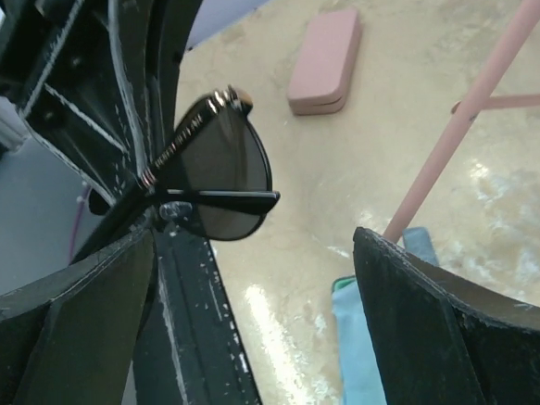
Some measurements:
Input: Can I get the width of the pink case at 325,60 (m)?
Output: 0.076 metres, roughly.
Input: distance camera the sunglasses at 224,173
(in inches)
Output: Roughly 5.1 inches.
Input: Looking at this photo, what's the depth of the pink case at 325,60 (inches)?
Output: It's 19.6 inches away.
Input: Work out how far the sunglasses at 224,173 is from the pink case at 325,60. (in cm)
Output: They're about 41.1 centimetres apart.
